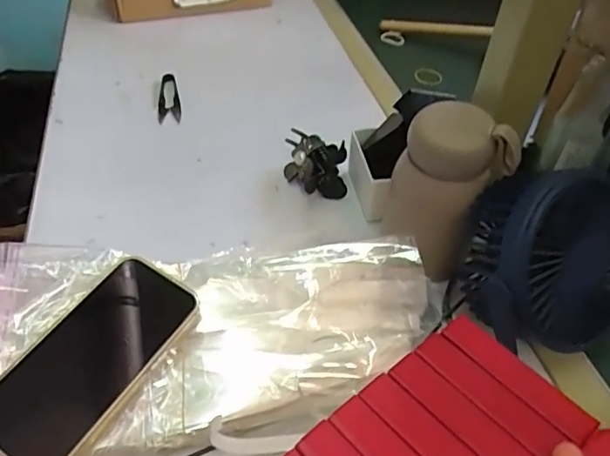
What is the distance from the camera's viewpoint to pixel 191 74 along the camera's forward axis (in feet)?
2.478

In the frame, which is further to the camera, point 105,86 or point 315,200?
point 105,86

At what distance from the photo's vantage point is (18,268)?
1.271 ft

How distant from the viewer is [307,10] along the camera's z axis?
86.7 cm

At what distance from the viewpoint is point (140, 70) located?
0.730 metres

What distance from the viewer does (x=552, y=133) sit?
0.523 meters

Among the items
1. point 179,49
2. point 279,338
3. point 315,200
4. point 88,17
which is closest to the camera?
point 279,338

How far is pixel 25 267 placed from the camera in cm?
39.0

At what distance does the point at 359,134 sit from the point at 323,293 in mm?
210

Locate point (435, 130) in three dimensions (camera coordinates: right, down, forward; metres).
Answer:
(0.095, -0.071, 0.387)

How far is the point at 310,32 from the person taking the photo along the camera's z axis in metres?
0.846

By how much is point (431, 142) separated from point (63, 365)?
144.9 centimetres

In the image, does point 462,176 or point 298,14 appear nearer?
point 462,176

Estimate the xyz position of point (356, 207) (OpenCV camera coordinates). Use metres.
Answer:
(0.053, -0.021, 0.541)

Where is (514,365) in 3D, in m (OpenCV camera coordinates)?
(0.120, 0.079, 0.305)

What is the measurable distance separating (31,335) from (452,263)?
32.8cm

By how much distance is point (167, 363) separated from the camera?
363 millimetres

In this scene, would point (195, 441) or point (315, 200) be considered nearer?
point (195, 441)

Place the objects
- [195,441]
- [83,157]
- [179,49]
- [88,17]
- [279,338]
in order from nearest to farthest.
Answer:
[195,441]
[279,338]
[83,157]
[179,49]
[88,17]

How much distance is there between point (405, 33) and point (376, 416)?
0.746 metres

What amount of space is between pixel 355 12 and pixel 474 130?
0.613 meters

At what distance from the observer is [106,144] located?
0.666 m

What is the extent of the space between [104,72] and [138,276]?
2.845 feet
